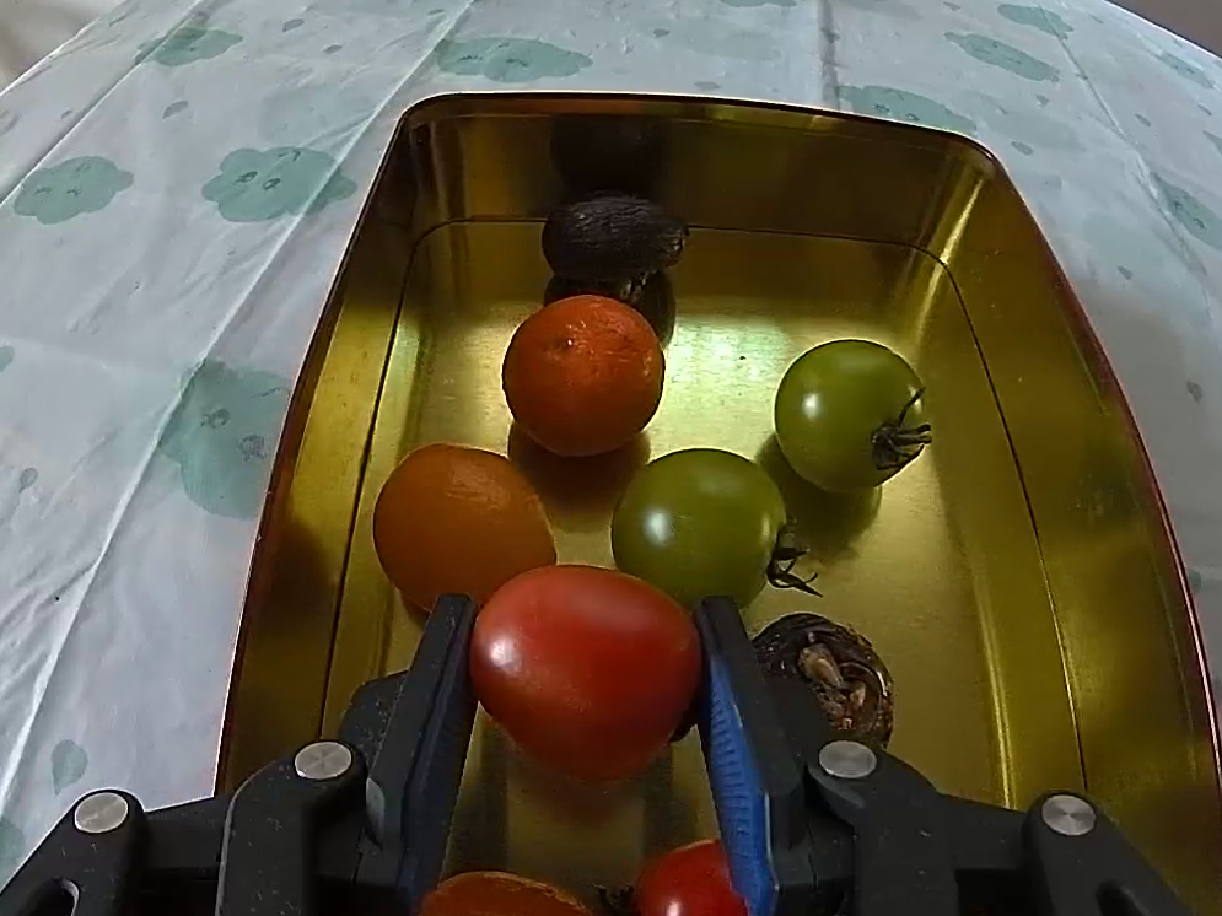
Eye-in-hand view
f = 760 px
### Starting at the dark wrinkled fruit @ (813, 651) in the picture, which direction, left or right, leads horizontally to the red tomato @ (581, 656)?
(a) right (b) left
b

### After rotating the photo 90 degrees counterclockwise, is the red tomato @ (581, 656) lower or higher than the dark wrinkled fruit @ (813, 651)?
(a) lower (b) higher
a

